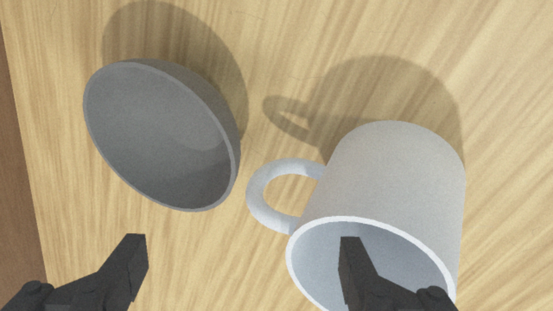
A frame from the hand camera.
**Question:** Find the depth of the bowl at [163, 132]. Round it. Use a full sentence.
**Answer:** Seen from the camera, the bowl at [163, 132] lies at a depth of 12 inches.

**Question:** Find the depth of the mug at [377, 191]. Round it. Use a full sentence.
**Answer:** Seen from the camera, the mug at [377, 191] lies at a depth of 8 inches.

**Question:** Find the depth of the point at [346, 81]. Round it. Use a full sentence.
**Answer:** Seen from the camera, the point at [346, 81] lies at a depth of 9 inches.

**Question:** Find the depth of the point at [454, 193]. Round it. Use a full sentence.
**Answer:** Seen from the camera, the point at [454, 193] lies at a depth of 9 inches.

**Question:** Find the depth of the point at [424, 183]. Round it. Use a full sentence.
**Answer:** Seen from the camera, the point at [424, 183] lies at a depth of 8 inches.

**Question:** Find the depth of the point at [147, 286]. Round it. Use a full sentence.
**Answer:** Seen from the camera, the point at [147, 286] lies at a depth of 19 inches.

